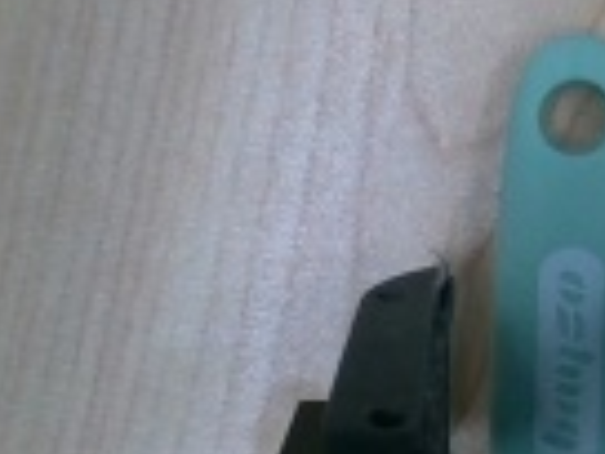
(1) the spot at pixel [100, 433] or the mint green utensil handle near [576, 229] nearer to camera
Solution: The nearer one is the mint green utensil handle near [576, 229].
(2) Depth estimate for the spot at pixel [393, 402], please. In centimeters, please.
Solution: Roughly 7.4 centimeters from the viewpoint.
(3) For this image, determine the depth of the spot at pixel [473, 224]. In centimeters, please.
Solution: The spot at pixel [473, 224] sits about 11.0 centimeters away.
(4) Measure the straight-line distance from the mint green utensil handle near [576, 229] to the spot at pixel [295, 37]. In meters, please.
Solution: About 0.038 meters, straight-line.
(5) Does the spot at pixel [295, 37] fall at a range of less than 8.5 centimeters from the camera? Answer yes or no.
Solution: no
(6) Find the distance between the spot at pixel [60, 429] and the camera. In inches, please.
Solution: About 5.0 inches.
